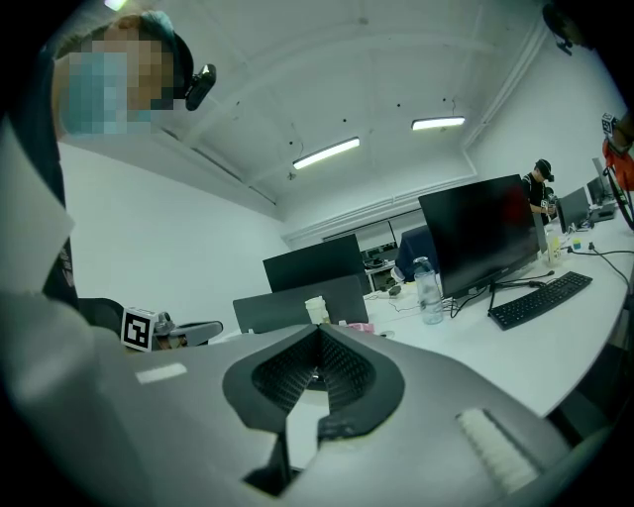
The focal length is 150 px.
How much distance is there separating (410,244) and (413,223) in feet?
8.394

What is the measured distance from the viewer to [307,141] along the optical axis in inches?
95.49

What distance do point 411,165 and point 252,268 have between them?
392.3cm

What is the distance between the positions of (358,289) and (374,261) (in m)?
2.463

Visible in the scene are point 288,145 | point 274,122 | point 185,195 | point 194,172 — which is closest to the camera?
point 185,195

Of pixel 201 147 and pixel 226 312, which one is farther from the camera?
pixel 201 147

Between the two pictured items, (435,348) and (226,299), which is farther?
(226,299)

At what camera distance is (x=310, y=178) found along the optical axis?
3.494 meters

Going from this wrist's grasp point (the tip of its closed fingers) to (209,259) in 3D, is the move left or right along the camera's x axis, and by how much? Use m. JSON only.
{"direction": "left", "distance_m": 1.393}

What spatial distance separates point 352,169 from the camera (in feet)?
10.815

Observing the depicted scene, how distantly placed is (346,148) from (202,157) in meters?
2.376

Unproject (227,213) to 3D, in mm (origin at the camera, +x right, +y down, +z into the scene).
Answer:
(-1524, -626, 2198)

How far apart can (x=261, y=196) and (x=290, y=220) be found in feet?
3.155

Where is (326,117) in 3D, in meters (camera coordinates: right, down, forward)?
(0.110, -2.225, 1.986)

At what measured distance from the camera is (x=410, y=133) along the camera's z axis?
2323 millimetres

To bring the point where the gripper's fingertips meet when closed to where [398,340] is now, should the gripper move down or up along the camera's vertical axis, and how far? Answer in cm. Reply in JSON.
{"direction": "down", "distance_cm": 26.9}

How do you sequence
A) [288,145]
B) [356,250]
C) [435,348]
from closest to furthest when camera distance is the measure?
[435,348], [356,250], [288,145]

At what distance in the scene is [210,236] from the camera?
5.794 feet

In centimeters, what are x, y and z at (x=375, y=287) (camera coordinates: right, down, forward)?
(138.6, 90.0, 350.3)

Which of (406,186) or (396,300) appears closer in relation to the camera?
(396,300)

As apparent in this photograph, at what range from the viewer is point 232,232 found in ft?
7.147

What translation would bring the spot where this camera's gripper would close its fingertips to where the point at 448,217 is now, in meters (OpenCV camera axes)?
(0.445, -0.169, 0.304)

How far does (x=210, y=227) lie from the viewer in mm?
1804

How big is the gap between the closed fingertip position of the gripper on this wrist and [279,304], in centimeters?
74.0

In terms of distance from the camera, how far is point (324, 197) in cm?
352.3

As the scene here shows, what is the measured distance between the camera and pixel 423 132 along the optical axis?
225.4 centimetres

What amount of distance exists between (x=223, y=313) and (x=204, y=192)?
1764mm
